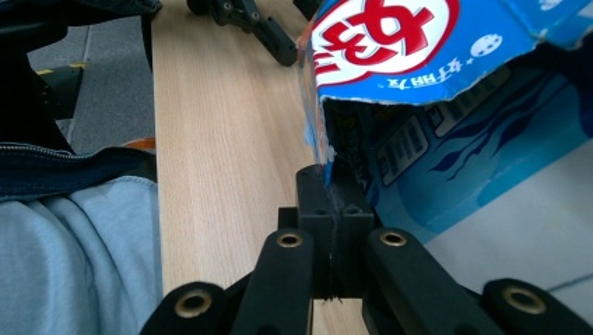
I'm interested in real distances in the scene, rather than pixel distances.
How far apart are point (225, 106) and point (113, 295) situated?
15.8 centimetres

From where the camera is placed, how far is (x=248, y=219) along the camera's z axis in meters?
0.19

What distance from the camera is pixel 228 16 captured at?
0.758 feet

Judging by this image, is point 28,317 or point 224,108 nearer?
point 28,317

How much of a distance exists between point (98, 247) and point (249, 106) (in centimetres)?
15.7

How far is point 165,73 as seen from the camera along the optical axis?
0.898ft

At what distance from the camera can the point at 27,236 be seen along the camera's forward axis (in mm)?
207

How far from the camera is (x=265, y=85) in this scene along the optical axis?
10.08 inches

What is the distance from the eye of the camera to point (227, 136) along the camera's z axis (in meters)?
0.23

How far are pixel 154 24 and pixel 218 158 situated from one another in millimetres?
197

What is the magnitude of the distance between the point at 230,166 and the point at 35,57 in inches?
67.07

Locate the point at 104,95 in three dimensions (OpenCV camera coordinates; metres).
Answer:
(-0.766, -0.286, 1.206)

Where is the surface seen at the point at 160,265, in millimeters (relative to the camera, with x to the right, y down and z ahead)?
(-97, 71, 217)

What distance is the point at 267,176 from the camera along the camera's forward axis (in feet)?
0.68

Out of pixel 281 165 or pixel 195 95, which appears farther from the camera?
pixel 195 95

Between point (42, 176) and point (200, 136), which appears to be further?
point (42, 176)

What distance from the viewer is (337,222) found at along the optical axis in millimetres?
79
